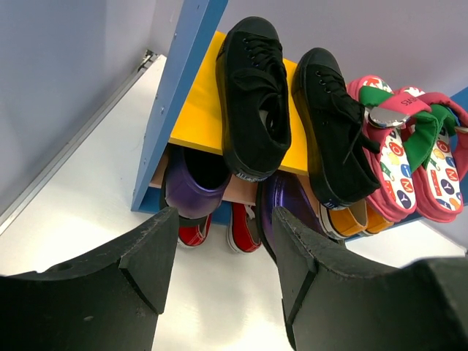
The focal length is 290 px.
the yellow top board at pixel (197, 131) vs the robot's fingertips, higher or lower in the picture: higher
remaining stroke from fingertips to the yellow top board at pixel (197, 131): 17 cm
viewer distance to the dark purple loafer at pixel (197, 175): 35 cm
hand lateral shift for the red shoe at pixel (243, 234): right by 2 cm
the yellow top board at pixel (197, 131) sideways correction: left by 4 cm
